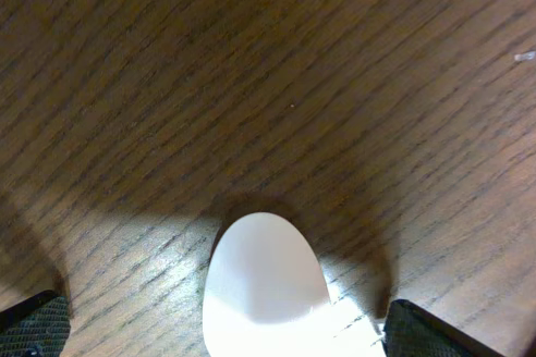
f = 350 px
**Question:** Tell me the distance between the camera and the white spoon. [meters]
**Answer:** I'd say 0.091 meters.

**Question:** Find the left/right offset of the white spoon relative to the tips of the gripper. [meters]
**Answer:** 0.011 meters right, approximately.

